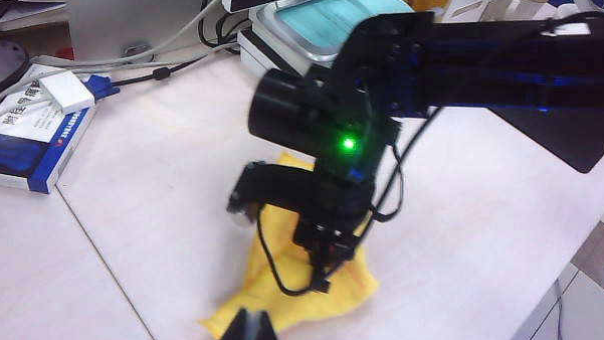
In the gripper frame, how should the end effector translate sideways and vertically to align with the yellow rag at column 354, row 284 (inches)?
2.5 in to the right, 10.8 in down.
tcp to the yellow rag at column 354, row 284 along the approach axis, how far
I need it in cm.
Roughly 26.5 cm.
